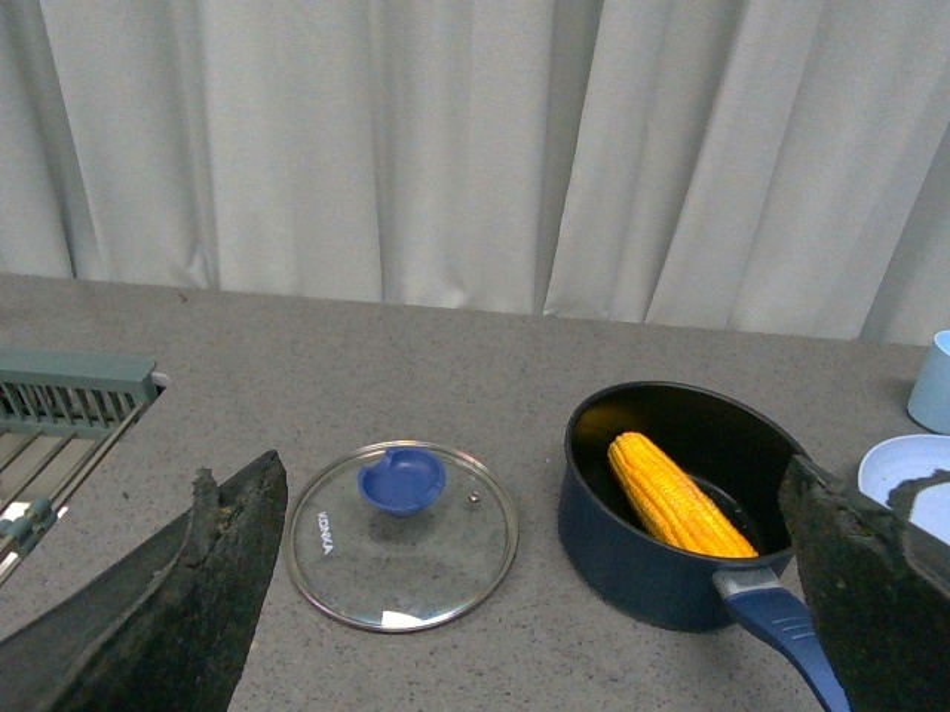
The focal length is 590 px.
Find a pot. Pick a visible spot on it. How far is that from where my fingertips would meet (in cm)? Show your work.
Where the fingertips would meet: pixel (534, 473), depth ~ 10.2 cm
Pot: pixel (731, 448), depth ~ 46.0 cm
Forward = object depth - fingertip depth = 46.0 - 10.2 = 35.8 cm
Right of the fingertips ~ 19.0 cm
Down from the fingertips ~ 4.6 cm
Straight-line distance = sqrt(forward**2 + right**2 + down**2) = sqrt(35.8**2 + 19.0**2 + 4.6**2) = 40.8 cm
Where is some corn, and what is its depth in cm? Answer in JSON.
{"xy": [680, 518], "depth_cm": 38.8}
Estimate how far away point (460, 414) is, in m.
0.56
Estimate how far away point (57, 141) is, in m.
0.66
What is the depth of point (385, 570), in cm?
41.1
